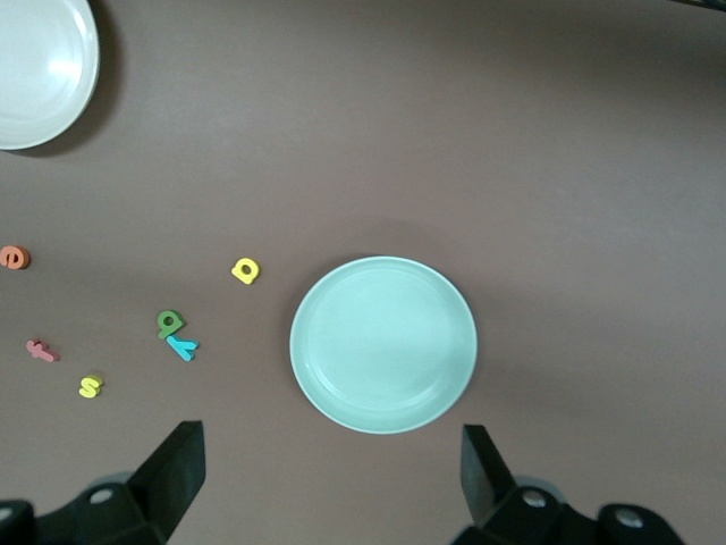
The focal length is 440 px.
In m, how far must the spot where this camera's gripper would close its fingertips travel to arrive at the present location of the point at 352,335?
0.325

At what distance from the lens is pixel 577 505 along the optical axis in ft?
1.747

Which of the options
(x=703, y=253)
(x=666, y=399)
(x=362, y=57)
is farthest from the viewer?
(x=666, y=399)

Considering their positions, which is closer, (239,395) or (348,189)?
(348,189)

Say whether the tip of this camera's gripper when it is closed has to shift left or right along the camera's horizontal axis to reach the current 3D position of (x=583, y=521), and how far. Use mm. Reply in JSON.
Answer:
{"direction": "right", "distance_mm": 62}

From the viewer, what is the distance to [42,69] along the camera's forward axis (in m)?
0.438

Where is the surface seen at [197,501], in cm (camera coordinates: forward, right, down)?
(53.7, -20.7, 28.0)

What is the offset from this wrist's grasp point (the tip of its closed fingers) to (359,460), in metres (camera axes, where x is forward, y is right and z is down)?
(0.360, 0.003, 0.163)

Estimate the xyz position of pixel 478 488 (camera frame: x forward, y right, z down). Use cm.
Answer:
(12.7, 3.3, 6.2)

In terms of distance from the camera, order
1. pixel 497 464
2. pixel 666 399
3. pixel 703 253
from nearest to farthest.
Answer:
pixel 497 464 < pixel 703 253 < pixel 666 399

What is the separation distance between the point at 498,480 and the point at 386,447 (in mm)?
433

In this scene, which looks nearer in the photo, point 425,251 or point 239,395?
point 425,251

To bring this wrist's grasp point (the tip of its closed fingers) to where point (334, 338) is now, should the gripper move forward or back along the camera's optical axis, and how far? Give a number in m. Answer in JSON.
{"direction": "forward", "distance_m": 0.325}

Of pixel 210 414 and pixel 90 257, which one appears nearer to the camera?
pixel 90 257

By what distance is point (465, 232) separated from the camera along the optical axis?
47.2 centimetres

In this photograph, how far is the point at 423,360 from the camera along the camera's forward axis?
494 millimetres

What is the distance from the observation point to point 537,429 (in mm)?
514

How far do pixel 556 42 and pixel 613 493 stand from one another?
0.519 m

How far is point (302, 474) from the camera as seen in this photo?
1.731 feet

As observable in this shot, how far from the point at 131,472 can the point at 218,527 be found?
127 mm

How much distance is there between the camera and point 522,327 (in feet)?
1.611

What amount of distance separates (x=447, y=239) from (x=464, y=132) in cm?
11.2

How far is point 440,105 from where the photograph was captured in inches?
17.63

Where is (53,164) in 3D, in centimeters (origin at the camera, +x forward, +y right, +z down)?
(46.1, -33.1, -11.7)

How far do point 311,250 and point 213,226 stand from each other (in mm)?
108

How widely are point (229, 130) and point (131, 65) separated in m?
0.117

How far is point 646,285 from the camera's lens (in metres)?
0.481
